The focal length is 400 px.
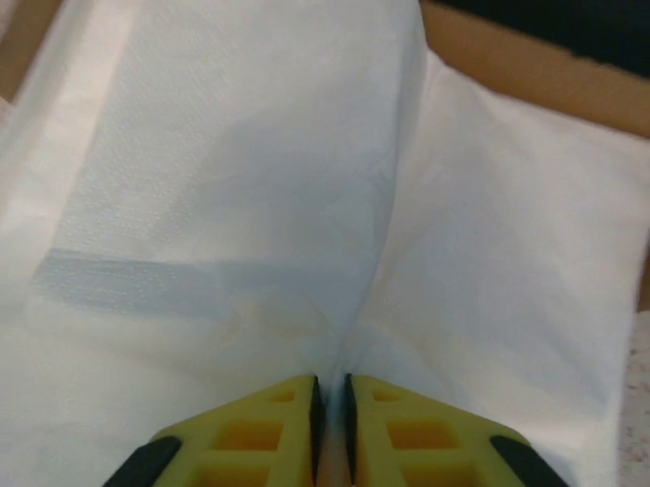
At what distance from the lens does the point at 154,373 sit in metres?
0.107

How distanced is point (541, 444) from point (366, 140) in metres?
0.104

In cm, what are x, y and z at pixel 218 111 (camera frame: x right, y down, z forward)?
(-3.3, -4.2, 12.1)

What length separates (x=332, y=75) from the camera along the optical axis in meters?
0.124

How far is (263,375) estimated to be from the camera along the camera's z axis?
0.107 m

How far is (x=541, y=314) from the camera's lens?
119 millimetres

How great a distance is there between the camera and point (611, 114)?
0.133m

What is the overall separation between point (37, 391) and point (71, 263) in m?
0.034

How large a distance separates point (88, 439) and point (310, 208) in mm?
84

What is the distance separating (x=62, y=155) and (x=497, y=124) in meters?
0.138

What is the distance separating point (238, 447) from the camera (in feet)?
0.235

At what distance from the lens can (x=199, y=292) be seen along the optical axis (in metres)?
0.110

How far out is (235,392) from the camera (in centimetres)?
10.8

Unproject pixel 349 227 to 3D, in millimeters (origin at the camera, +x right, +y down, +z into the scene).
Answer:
(7, -6, 117)

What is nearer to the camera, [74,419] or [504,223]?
[74,419]

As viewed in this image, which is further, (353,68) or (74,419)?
(353,68)

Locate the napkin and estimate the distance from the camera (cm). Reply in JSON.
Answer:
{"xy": [255, 202], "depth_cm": 11.7}

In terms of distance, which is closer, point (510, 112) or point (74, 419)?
point (74, 419)
